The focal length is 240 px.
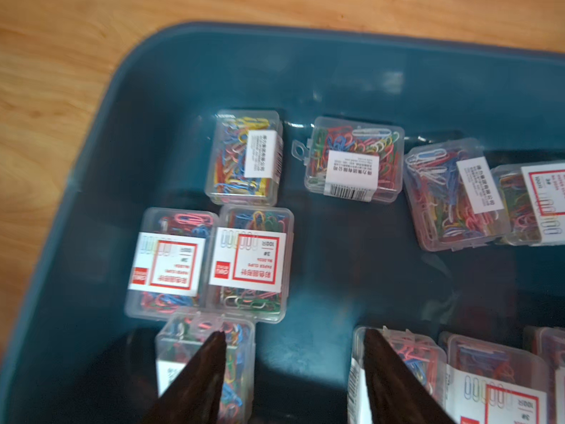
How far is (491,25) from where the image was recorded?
0.687ft

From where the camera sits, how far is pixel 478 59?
0.415 feet

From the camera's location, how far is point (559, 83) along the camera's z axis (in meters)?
0.13

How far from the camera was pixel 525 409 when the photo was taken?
0.13 m

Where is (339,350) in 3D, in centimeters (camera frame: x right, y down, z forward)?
(4.0, 9.0, 16.7)

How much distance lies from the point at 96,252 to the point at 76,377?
70 millimetres

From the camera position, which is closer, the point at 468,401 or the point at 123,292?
the point at 468,401

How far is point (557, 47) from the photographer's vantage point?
0.20 metres

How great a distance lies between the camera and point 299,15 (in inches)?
9.33

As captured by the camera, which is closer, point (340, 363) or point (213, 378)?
point (213, 378)

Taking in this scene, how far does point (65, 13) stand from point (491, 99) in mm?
415

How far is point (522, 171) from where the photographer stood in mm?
154

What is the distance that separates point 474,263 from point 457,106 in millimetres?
106

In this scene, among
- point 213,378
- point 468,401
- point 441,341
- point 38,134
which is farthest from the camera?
point 38,134

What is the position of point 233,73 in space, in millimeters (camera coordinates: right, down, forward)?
(-36, -97, 180)

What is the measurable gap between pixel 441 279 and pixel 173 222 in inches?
7.87

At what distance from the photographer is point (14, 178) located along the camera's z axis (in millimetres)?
235

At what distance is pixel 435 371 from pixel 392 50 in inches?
6.98

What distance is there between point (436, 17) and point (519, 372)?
275 millimetres

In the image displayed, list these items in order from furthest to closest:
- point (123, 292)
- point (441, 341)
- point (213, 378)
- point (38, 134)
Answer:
point (38, 134) > point (123, 292) > point (441, 341) > point (213, 378)

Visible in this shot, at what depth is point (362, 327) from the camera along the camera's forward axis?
0.542ft

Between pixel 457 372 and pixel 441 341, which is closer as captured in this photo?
pixel 457 372

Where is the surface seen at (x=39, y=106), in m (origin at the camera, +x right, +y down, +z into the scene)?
(-0.240, -0.098, 0.249)
